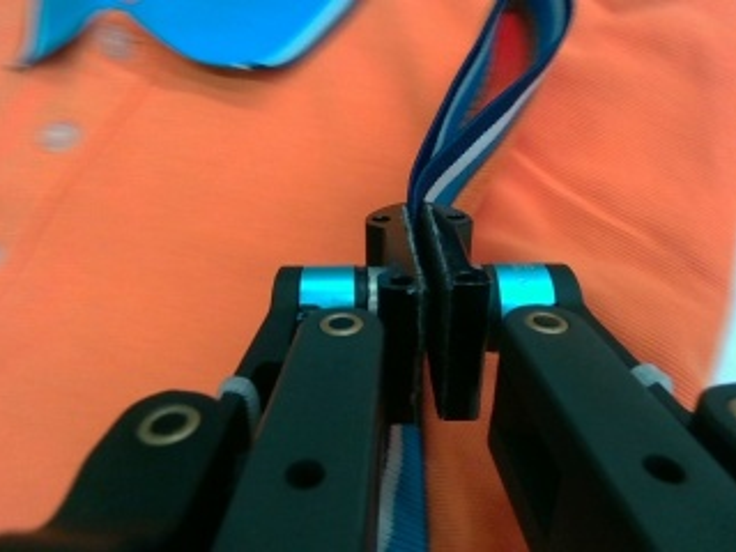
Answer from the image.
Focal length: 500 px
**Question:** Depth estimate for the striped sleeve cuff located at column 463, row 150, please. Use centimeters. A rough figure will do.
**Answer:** 12 centimeters

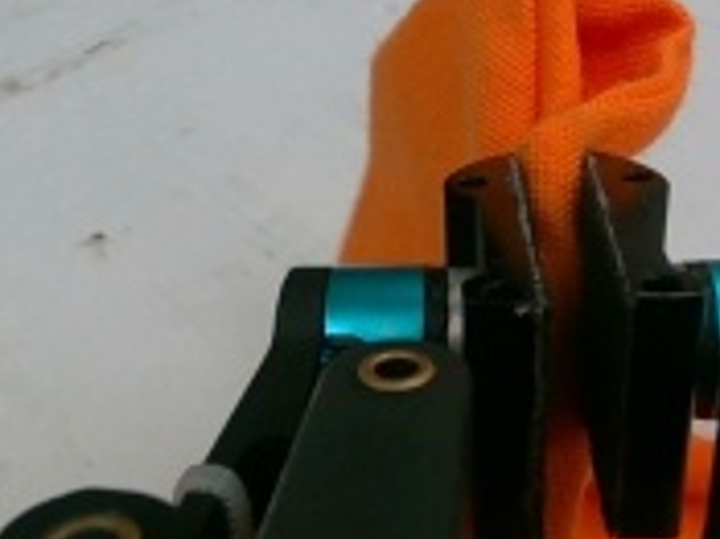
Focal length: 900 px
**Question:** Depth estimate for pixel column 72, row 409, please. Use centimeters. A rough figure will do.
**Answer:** 26 centimeters

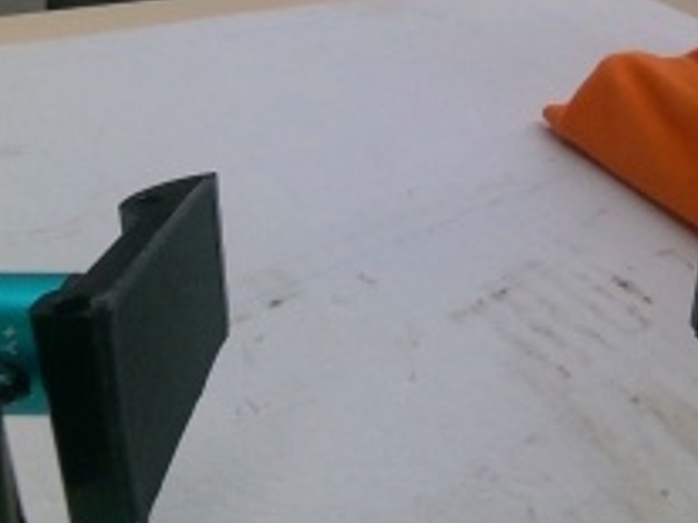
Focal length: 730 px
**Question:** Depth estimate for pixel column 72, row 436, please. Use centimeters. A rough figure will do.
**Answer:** 8 centimeters

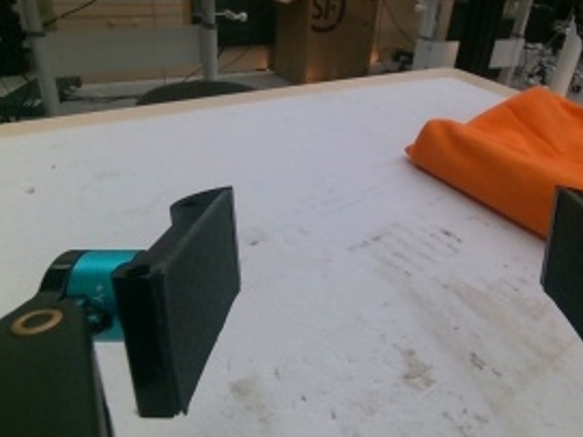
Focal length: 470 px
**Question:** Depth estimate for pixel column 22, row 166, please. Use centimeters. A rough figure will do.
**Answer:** 34 centimeters

